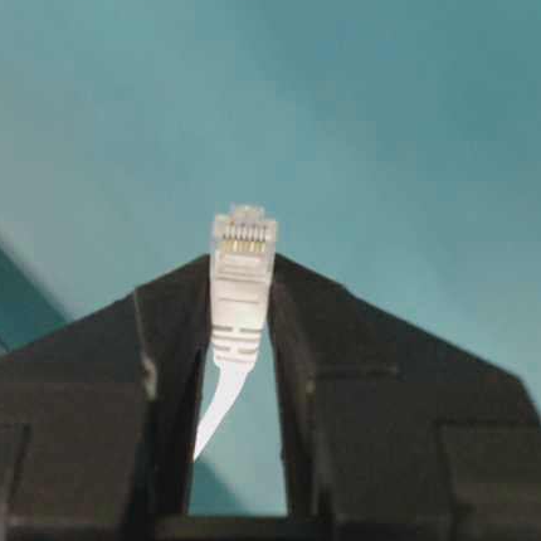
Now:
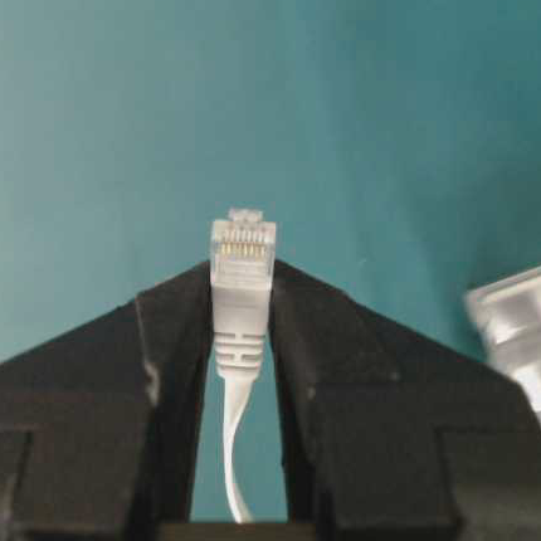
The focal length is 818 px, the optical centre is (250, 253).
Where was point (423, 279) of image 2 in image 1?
out of view
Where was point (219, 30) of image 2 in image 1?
out of view
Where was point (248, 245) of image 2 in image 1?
moved
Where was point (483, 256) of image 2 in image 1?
out of view
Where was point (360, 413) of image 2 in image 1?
on the gripper
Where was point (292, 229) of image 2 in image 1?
out of view
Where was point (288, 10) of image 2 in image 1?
out of view
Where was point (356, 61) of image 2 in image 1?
out of view
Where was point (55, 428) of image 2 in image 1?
on the gripper
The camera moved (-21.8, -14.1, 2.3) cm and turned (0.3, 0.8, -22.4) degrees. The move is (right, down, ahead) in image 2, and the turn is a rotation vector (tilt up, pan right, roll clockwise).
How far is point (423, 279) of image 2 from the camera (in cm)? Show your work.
Same point in image 1: out of view, so can't triangulate
Depth ≈ 22.9 cm
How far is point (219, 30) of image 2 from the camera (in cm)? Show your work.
Same point in image 1: out of view, so can't triangulate
Depth ≈ 23.5 cm
